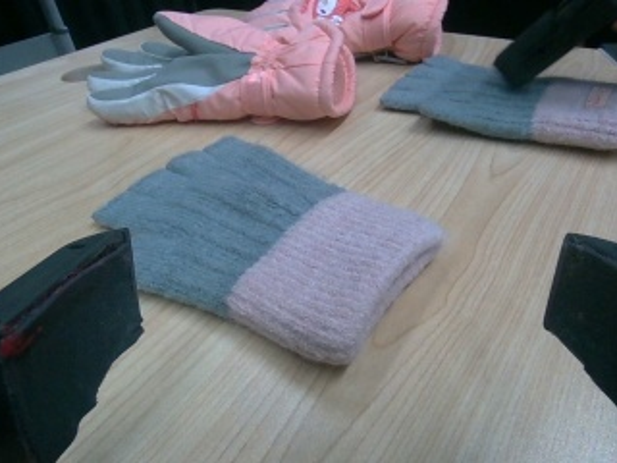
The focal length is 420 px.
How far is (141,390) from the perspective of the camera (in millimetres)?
141

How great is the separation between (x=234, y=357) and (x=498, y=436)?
0.088 metres

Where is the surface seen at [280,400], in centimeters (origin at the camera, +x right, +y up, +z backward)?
(-0.9, -5.5, -13.6)

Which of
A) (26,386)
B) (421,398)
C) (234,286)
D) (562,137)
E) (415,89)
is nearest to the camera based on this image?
(26,386)

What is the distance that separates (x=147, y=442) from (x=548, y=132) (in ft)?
0.823

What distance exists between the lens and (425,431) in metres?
0.126

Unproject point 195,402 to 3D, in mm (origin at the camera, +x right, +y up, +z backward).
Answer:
(-37, -56, -137)

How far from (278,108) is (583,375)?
8.47 inches

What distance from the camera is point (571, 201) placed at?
205mm

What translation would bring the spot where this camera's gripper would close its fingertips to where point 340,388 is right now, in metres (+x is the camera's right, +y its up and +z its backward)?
(0.002, -0.044, -0.024)

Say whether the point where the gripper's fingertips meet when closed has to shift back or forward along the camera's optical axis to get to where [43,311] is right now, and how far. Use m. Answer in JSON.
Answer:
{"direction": "back", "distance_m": 0.050}

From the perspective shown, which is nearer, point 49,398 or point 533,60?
point 49,398

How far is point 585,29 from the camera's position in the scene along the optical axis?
22.3cm

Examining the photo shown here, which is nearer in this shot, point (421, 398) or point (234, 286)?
point (421, 398)

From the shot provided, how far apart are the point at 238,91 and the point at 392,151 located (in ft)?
0.357

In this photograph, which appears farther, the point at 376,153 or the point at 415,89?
the point at 415,89

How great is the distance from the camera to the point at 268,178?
0.218 meters

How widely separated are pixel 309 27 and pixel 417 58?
0.350 ft

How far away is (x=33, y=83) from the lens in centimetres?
39.6

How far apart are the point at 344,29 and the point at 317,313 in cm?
29.2

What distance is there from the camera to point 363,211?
0.587 feet

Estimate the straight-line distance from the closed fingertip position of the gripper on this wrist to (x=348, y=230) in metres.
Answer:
0.058

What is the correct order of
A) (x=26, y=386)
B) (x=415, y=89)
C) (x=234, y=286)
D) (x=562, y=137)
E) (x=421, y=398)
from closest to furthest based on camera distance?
(x=26, y=386) < (x=421, y=398) < (x=234, y=286) < (x=562, y=137) < (x=415, y=89)

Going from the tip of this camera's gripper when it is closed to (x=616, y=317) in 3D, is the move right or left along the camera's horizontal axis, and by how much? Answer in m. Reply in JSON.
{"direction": "right", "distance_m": 0.044}

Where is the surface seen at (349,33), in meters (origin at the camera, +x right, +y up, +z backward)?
(0.035, 0.168, -0.355)

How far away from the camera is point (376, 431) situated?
0.415 ft

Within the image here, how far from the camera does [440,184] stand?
0.224 metres
